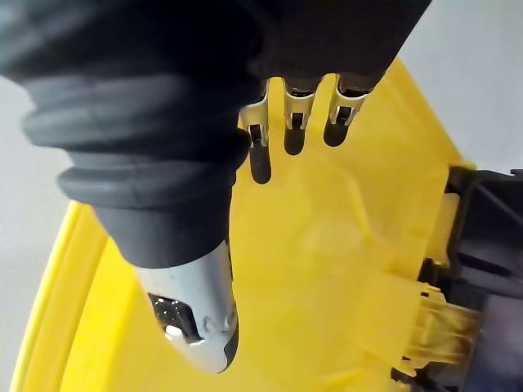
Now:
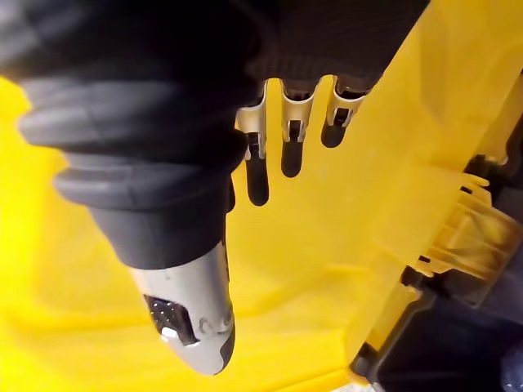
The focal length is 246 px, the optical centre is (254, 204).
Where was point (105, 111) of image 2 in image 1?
on the gripper
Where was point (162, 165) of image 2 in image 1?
on the gripper
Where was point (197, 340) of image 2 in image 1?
on the gripper
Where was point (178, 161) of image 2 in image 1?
on the gripper
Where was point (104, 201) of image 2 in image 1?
on the gripper
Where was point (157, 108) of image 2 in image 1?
on the gripper
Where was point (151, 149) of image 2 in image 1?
on the gripper
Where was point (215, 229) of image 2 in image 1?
on the gripper
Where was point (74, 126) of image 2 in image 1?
on the gripper
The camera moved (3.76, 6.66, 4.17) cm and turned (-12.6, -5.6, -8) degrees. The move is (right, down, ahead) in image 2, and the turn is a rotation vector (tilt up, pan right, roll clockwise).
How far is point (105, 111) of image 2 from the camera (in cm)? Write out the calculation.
Same point in image 1: it moves with the camera, so can't triangulate
Estimated depth ≈ 4.4 cm
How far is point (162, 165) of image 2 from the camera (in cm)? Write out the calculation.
Same point in image 1: it moves with the camera, so can't triangulate
Estimated depth ≈ 4.9 cm
